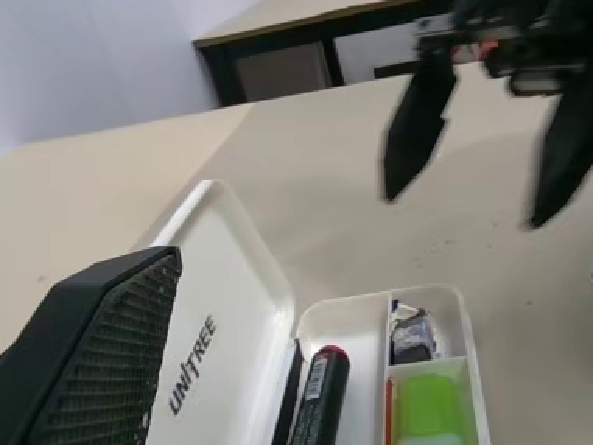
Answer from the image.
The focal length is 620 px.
<question>Camera-to-point column 417, row 346 range? Measure in inches.</question>
<answer>11.1</answer>
<question>What distance separates point column 266, row 341 from the camera? Measure in inches.</question>
<answer>11.5</answer>
<question>depth of point column 346, row 378
Measure in inches.</question>
<answer>10.6</answer>
